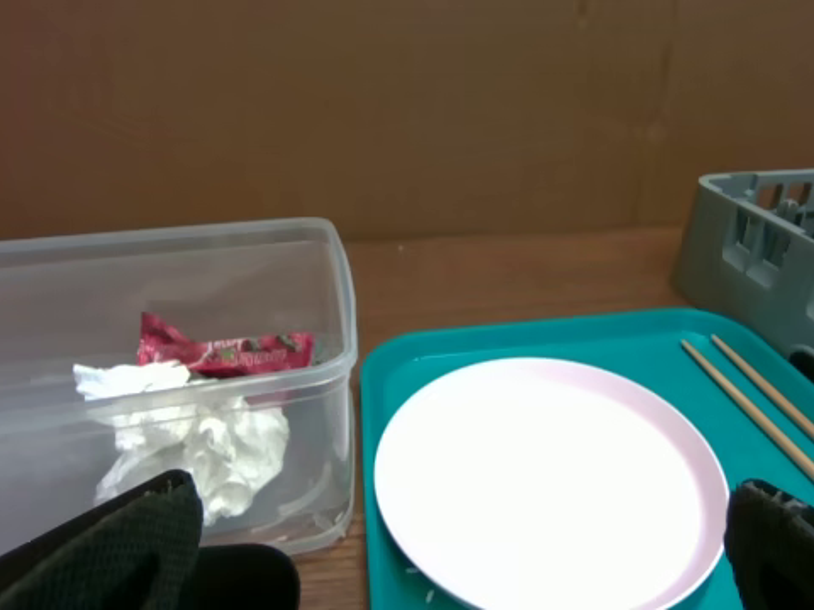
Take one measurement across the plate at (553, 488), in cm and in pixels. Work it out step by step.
Physical size: about 18.3 cm
Edges: (373, 483), (726, 483)
Size in the image = 726 - 373 = 353 px
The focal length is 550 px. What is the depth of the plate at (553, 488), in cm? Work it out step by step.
Depth = focal length * physical size / size in the image = 550 * 18.3 / 353 = 28.5 cm
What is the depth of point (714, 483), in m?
0.288
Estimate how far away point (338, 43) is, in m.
0.514
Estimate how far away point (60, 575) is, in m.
0.064
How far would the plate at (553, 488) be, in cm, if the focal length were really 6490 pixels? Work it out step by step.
Depth = focal length * physical size / size in the image = 6490 * 18.3 / 353 = 336.5 cm
